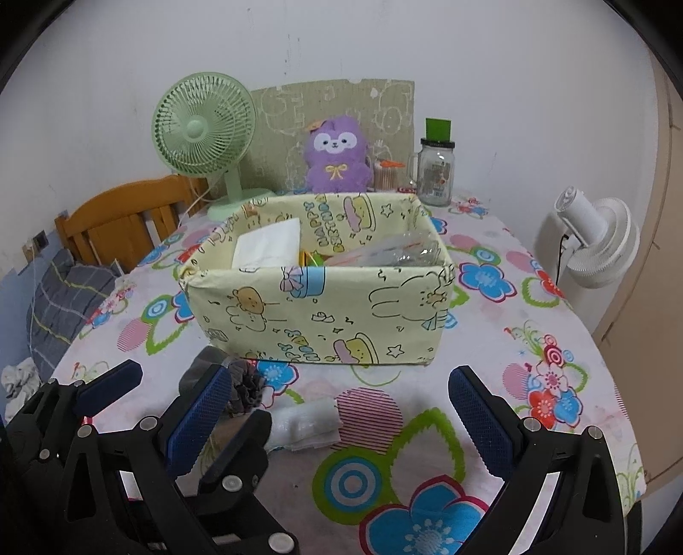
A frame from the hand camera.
**Question:** The spot at pixel (154, 233) or the spot at pixel (229, 230), which one's closer?
**Answer:** The spot at pixel (229, 230)

**Question:** What is the distance between the camera and the spot at pixel (303, 334)?
**Answer:** 18.9 cm

**Question:** Is it the spot at pixel (196, 212) or the spot at pixel (301, 316) that's farther from the camera?
**Answer:** The spot at pixel (196, 212)

**Question:** Now determine: the spot at pixel (270, 74) or the spot at pixel (485, 496), which is farther from the camera?
**Answer:** The spot at pixel (270, 74)

**Question:** What's the distance between the spot at pixel (196, 212) and the spot at pixel (229, 230)?
**Answer:** 53.5 cm

**Question:** Measure the spot at pixel (303, 334) to the spot at pixel (301, 316), straight line.
**Answer:** 1.8 cm

**Question:** Measure how far the spot at pixel (270, 74) and the spot at pixel (154, 233) are from each other.
**Answer:** 63.3 cm

